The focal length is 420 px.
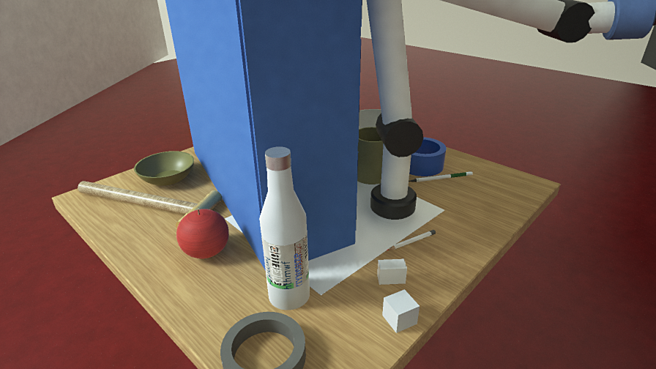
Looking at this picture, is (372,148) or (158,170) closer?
(372,148)

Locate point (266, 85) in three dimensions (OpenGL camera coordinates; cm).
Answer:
(-7.5, 12.0, -50.3)

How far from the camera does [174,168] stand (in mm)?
935

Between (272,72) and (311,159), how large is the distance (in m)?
0.138

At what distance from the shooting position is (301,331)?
0.522 metres

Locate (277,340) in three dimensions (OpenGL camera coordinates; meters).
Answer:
(-0.065, -0.202, -0.540)

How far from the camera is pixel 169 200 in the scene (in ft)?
2.574

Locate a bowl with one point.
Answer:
(165,168)

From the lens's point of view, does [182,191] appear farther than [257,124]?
Yes

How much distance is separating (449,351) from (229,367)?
1.190 meters

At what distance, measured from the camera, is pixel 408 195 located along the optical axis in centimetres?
77.3

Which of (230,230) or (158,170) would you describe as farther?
(158,170)

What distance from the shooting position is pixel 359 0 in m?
0.512

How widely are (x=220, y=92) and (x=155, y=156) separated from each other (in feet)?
1.284

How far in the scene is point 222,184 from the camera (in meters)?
0.789

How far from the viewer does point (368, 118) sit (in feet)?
3.705

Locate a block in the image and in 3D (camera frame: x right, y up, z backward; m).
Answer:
[400, 310], at (0.094, -0.163, -0.536)

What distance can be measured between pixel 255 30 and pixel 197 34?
23.6 centimetres

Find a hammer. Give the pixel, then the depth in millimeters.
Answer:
(150, 199), 794 millimeters

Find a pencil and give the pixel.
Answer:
(412,240)

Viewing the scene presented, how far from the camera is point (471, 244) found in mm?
701
